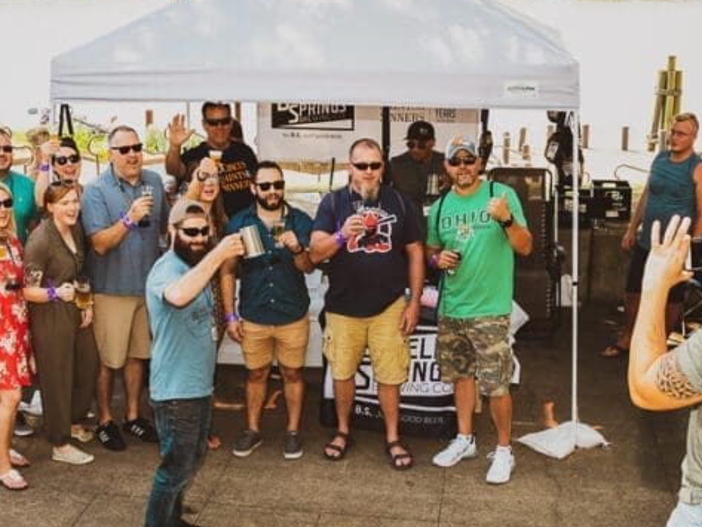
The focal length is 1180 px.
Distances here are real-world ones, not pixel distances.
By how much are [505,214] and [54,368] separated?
2605 mm

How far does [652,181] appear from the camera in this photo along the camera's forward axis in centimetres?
817

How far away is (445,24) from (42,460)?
11.2 ft

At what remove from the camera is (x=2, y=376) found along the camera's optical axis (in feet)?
20.1

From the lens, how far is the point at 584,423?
7.32 meters

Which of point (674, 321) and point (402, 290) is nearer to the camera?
point (402, 290)

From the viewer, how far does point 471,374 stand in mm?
6670

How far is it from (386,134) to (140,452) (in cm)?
458

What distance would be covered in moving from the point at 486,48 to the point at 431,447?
7.60 ft

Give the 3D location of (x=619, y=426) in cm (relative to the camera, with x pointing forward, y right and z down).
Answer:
(729, 165, 101)

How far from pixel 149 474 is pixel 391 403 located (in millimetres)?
1423

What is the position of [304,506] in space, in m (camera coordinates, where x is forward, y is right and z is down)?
(6.04, -0.24, 1.26)

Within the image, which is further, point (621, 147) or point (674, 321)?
point (621, 147)

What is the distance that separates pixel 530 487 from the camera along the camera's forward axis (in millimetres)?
6368

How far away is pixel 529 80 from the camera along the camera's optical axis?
6506 mm

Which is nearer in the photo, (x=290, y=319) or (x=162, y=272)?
(x=162, y=272)

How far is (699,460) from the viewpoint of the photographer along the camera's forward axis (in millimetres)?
3051

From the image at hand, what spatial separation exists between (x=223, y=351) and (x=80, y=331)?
4.36 feet

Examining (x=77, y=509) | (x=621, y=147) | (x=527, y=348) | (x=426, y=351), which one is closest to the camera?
(x=77, y=509)

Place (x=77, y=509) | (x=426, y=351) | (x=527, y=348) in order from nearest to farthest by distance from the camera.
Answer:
(x=77, y=509) → (x=426, y=351) → (x=527, y=348)

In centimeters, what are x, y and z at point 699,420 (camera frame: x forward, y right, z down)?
(307, 90, 41)

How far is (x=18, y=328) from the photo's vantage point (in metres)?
6.16

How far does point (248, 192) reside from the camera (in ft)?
27.5
